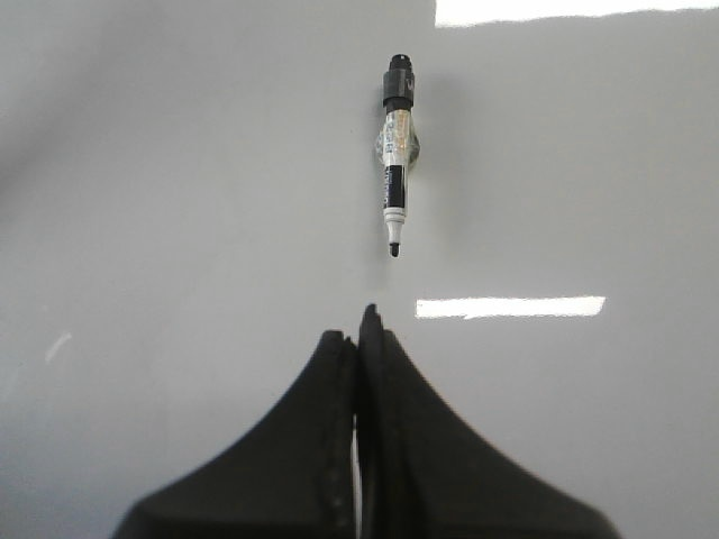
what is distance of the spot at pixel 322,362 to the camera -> 10.9 cm
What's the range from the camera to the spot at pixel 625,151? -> 37.3 cm
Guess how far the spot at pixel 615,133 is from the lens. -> 37.6 cm
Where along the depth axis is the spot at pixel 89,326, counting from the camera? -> 36.7 cm
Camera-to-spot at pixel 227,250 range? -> 37.2 cm
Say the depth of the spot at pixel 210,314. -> 36.4 cm
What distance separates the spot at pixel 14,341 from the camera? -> 36.7 cm
